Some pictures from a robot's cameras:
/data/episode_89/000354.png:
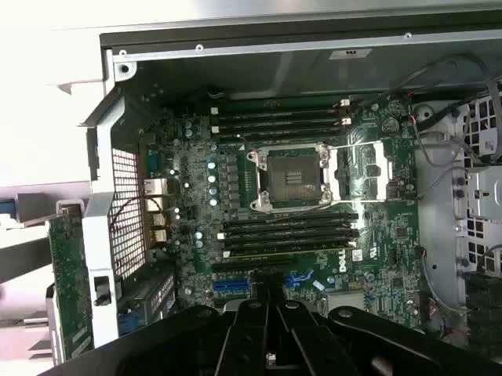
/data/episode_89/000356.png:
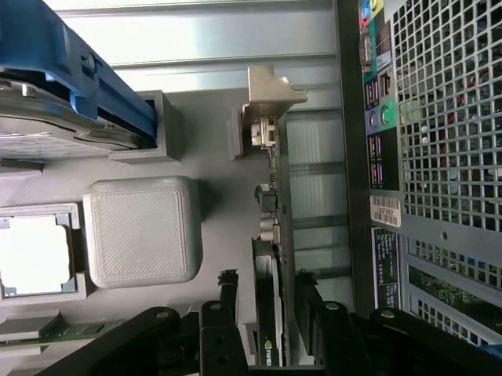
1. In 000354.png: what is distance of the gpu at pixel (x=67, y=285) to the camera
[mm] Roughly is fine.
302
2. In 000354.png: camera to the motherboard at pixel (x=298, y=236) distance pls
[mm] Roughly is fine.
351
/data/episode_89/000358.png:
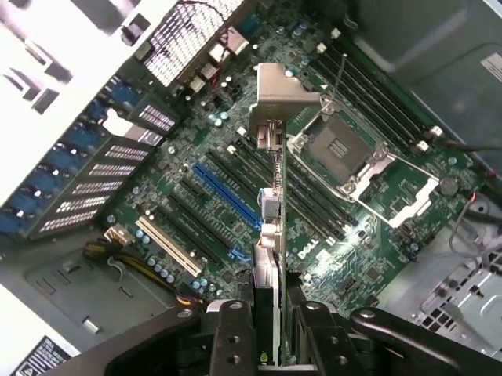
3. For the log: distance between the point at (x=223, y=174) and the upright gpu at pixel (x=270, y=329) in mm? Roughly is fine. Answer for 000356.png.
110
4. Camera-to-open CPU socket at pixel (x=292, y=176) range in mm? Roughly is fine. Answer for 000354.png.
349
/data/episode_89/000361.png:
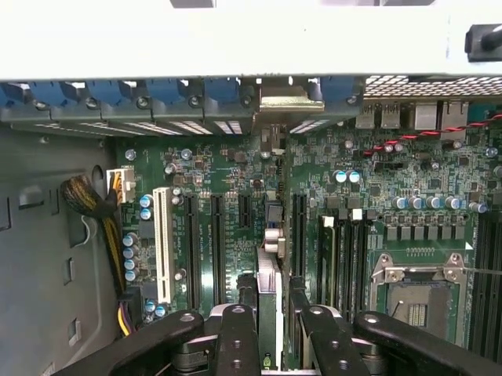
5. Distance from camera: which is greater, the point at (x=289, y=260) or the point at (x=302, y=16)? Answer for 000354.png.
point at (x=289, y=260)
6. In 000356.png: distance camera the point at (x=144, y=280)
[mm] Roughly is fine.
79
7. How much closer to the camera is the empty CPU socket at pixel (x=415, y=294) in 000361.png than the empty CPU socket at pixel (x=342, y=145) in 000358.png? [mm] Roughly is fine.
86
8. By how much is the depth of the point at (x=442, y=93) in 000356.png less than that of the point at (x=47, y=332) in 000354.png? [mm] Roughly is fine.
223
